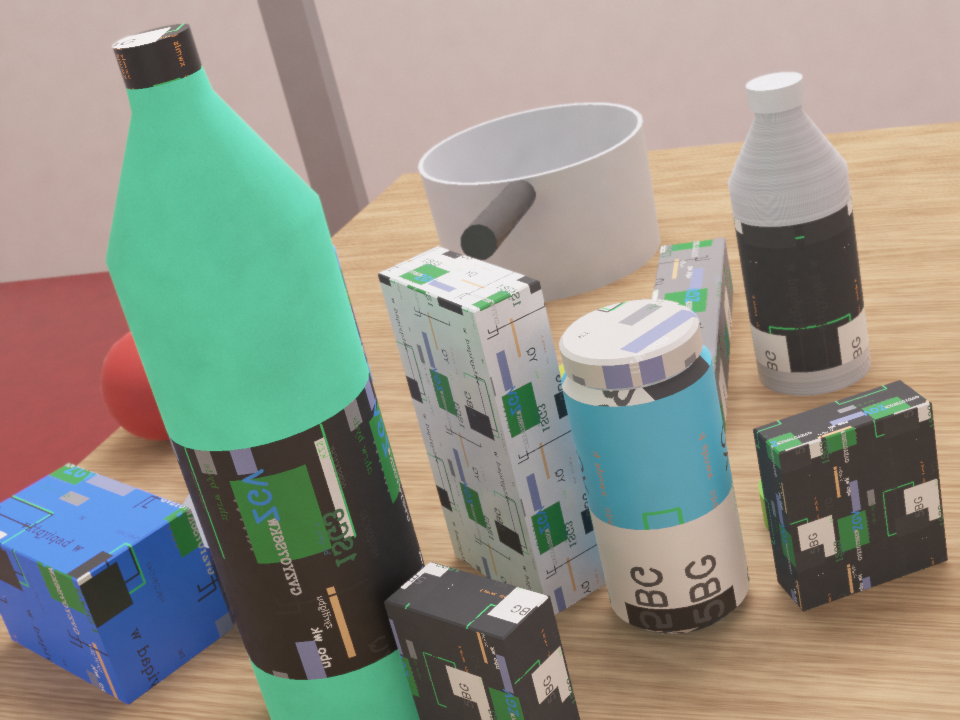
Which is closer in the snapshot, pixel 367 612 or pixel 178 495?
pixel 367 612

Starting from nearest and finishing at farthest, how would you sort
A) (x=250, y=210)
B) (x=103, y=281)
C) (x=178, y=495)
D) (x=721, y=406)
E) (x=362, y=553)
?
(x=250, y=210) < (x=362, y=553) < (x=721, y=406) < (x=178, y=495) < (x=103, y=281)

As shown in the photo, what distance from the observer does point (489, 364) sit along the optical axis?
62.1cm

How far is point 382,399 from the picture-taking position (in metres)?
0.938

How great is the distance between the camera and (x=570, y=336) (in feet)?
2.020

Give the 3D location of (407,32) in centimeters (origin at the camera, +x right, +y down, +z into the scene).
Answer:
(-18.6, -84.0, 363.9)

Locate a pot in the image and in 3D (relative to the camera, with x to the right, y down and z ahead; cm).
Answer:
(566, 207), at (6.0, -10.7, 99.2)

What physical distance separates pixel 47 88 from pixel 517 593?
377.1cm

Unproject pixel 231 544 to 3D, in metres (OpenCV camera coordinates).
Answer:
(-0.103, 0.076, 0.587)

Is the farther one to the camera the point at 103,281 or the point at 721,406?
the point at 103,281

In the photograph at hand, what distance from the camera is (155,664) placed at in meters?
0.699

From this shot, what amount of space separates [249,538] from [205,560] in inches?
5.56

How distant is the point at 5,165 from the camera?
4.199 meters

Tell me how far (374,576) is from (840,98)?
3032 millimetres

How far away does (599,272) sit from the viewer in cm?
101.9

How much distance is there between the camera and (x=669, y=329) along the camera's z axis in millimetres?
600

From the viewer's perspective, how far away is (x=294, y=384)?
1.819ft

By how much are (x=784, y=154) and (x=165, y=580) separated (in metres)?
0.392
